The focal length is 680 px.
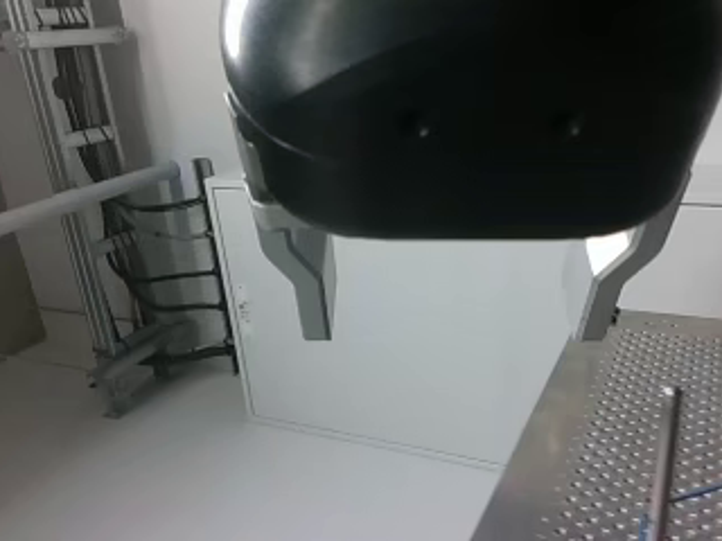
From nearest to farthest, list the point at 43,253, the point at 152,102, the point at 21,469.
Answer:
the point at 21,469, the point at 152,102, the point at 43,253

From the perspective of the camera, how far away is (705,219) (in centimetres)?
121.2

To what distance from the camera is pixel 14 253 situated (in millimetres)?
2521

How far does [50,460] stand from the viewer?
189.7cm

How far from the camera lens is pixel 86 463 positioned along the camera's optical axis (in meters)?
1.871

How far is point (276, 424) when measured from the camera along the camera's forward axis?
76.66 inches

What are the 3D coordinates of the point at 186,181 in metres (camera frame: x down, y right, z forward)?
(-0.264, -0.517, 2.082)

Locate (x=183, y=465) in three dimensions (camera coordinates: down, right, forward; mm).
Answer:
(511, -462, 1813)

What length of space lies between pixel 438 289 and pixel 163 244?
39.36 inches

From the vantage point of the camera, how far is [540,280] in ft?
4.652

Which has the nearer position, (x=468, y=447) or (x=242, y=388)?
(x=468, y=447)

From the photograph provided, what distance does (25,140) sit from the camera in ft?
7.661

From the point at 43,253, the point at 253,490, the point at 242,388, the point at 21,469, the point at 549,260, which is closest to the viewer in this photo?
the point at 549,260

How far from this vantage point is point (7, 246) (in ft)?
8.189

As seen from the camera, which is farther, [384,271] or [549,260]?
[384,271]

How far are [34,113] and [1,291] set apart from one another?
92.0 cm

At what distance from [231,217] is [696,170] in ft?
3.517

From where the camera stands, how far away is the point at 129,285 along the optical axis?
2.106 m

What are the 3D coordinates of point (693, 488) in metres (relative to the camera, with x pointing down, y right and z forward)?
(0.181, 0.276, 0.550)

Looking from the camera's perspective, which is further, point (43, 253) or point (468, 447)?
point (43, 253)

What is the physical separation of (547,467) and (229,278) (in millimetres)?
1334

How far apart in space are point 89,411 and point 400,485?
3.430 feet

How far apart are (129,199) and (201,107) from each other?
1.171 ft
